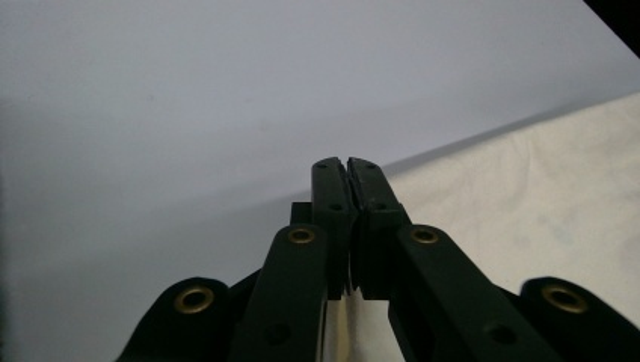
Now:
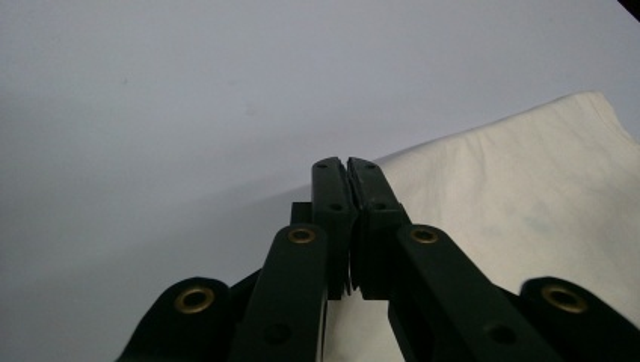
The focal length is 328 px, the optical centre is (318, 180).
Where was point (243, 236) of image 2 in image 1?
[254, 237]
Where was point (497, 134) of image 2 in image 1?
[495, 143]
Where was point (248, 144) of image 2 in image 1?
[258, 149]
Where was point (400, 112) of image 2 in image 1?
[403, 120]
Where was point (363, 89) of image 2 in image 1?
[367, 98]
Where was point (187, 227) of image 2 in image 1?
[201, 228]
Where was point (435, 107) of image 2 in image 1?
[436, 116]
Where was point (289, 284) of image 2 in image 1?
on the gripper
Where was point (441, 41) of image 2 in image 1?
[442, 52]
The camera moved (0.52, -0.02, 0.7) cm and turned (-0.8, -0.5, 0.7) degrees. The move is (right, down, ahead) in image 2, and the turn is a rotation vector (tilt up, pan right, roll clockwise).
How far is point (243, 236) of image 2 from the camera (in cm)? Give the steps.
Match in image 1: (254, 237)
Lens distortion: small
Corrected for the turn = (254, 237) rotated by (0.8, 0.5, -0.7) degrees = (258, 233)
Disparity in x = 258 - 243 = 15 px
Pixels from centre = 258 - 318 = -60 px
Depth = (focal length * move right - pixels from centre * move ahead) / disparity = (328 * 0.52 - (-60) * 0.7) / 15 = (170.56 - (-42)) / 15 = 212.56 / 15 = 14.2 cm
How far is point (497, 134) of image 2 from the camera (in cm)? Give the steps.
Match in image 1: (495, 143)
Lens distortion: small
Corrected for the turn = (495, 143) rotated by (0.8, 0.5, -0.7) degrees = (499, 136)
Disparity in x = 499 - 497 = 2 px, too small to triangulate
Depth ~ 21.3 cm
